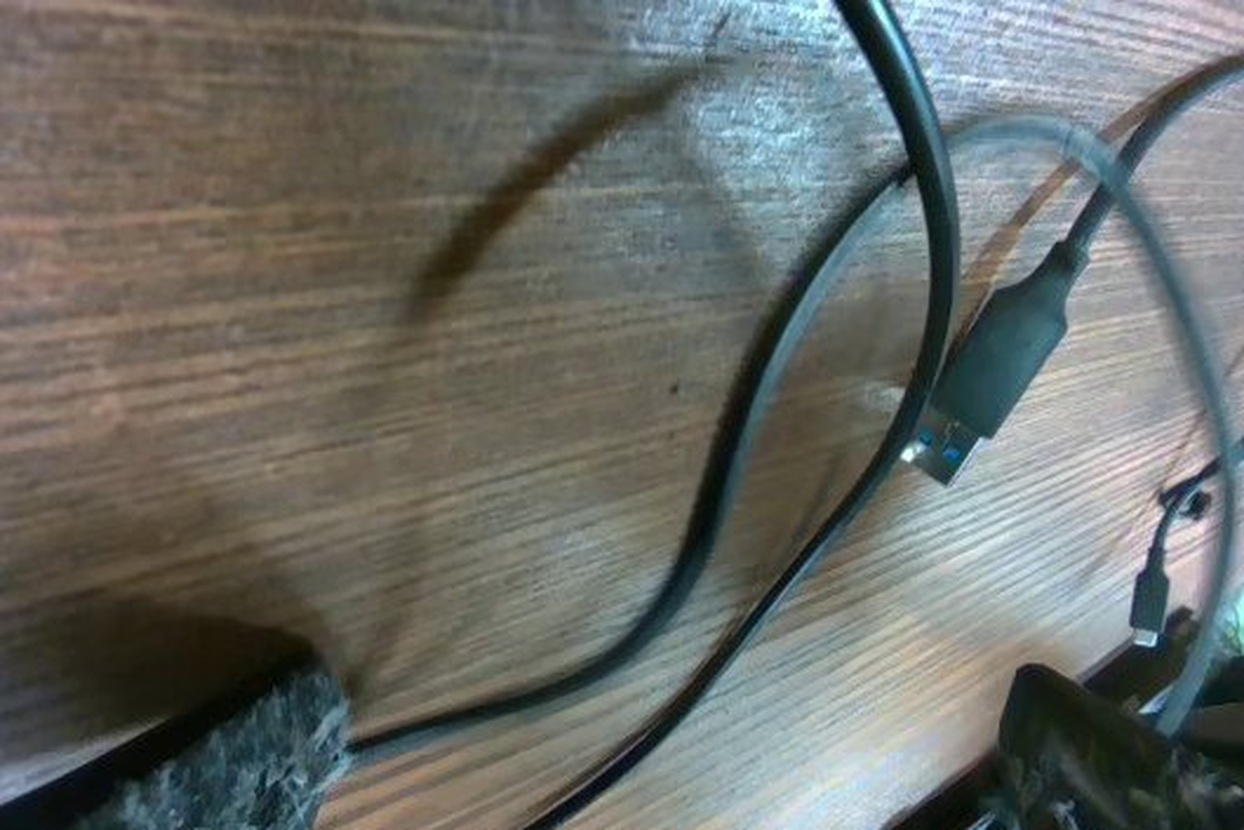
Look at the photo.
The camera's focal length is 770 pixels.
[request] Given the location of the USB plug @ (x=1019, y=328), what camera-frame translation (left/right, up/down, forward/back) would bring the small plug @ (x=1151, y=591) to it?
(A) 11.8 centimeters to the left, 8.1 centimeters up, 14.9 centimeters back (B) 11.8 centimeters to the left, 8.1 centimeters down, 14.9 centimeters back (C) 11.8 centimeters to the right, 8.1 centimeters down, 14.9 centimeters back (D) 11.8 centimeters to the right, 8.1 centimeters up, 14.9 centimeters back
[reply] (A) 11.8 centimeters to the left, 8.1 centimeters up, 14.9 centimeters back
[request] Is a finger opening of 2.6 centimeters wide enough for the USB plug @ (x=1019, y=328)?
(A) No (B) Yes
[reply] (B) Yes
